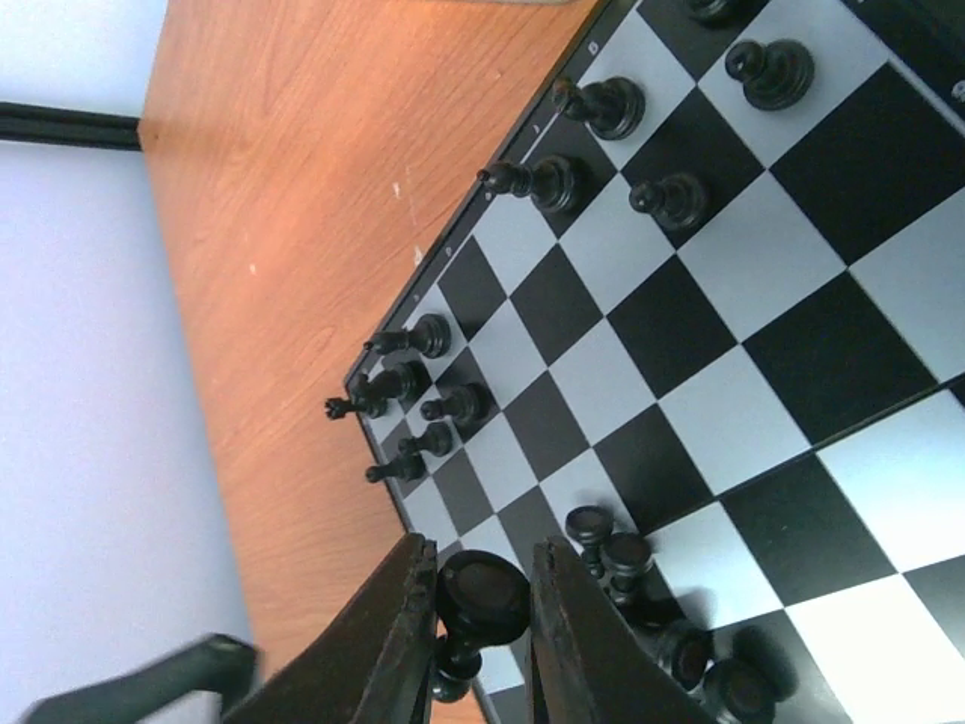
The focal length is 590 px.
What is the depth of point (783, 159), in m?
0.143
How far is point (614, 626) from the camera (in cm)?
6.2
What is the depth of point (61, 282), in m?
0.625
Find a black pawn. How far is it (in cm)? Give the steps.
Location: (775, 71)
Edge pixels: (768, 45), (771, 111)
Span in the image = sqrt((771 - 768)^2 + (111 - 45)^2) = 66 px
Actual span: about 1.5 cm
Depth = focal length * actual span / span in the image = 590 * 1.5 / 66 = 13.4 cm
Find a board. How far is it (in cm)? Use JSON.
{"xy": [742, 383], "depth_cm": 15.8}
